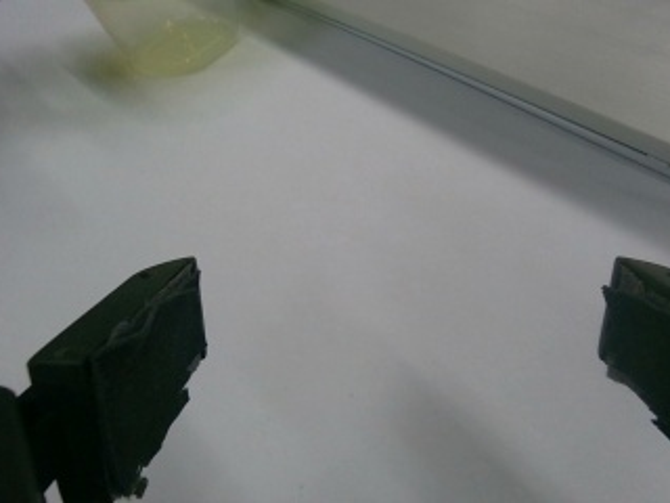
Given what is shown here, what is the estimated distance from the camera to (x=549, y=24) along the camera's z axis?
25.7 centimetres

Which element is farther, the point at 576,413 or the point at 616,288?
the point at 576,413

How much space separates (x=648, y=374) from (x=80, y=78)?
0.348 meters

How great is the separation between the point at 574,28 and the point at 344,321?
0.217 meters

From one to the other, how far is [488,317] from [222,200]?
13.5 cm

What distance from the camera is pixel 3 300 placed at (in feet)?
0.673

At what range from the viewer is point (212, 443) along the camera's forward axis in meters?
0.156

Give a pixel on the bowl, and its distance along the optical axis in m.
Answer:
(170,36), 0.326 m

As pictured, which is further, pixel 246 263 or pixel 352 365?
pixel 246 263

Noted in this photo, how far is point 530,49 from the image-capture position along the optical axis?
0.243 metres

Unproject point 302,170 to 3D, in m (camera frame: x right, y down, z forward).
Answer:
(-0.016, -0.041, 0.231)

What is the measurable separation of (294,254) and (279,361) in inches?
1.93

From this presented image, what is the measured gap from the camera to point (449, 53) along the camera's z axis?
0.250 m

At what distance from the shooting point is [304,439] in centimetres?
15.3

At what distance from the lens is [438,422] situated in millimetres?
150

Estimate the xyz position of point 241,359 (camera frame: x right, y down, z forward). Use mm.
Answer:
(-35, 41, 173)

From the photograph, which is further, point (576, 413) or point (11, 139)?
point (11, 139)

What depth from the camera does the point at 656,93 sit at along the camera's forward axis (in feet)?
0.685
